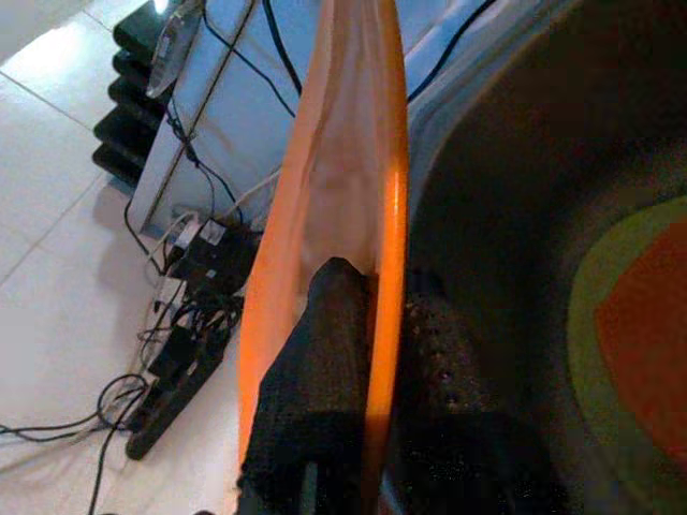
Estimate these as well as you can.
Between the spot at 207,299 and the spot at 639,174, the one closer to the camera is the spot at 639,174.
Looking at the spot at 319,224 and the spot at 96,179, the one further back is the spot at 96,179.
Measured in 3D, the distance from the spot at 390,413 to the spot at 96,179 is 98 centimetres.
